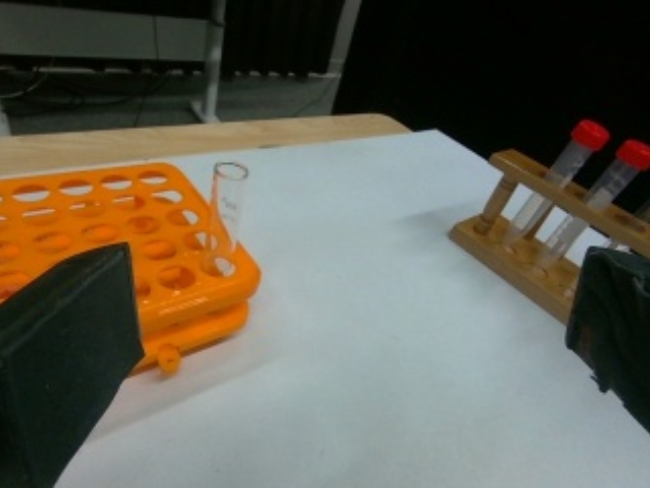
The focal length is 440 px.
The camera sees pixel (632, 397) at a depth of 72 millimeters.
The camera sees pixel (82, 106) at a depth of 1679 millimeters.
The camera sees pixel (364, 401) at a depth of 243 millimeters.
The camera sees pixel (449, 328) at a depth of 308 millimeters.
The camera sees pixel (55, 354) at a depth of 62 millimeters.
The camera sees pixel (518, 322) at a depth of 332 millimeters.
